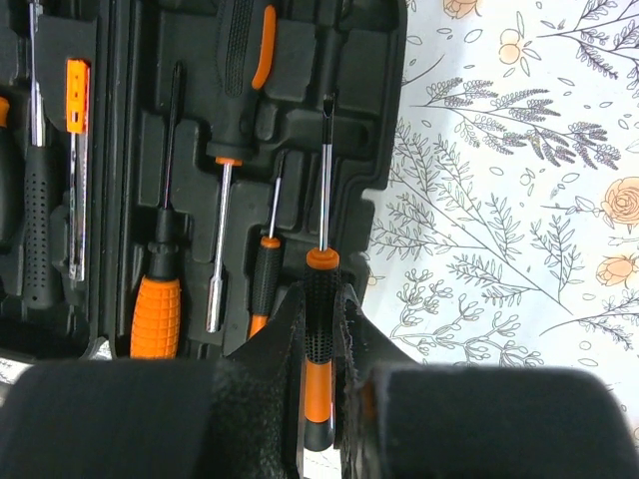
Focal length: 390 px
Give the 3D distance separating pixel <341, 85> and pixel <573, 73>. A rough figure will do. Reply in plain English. The distance of pixel <341, 85> from pixel <573, 73> is about 123 mm.
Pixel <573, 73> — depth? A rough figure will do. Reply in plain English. From where the picture was taken, pixel <573, 73> is about 203 mm away.
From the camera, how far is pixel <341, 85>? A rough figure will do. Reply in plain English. The distance between the lens and pixel <341, 85> is 200 mm.
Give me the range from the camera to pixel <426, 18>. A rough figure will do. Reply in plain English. Along the camera's viewing axis, pixel <426, 18> is 208 mm out.
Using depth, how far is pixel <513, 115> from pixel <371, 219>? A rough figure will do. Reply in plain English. Measured point to point, pixel <513, 115> and pixel <371, 219> are 96 mm apart.
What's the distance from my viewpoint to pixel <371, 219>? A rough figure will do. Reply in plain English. Pixel <371, 219> is at a depth of 216 mm.
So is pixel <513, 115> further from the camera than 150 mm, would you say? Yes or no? yes
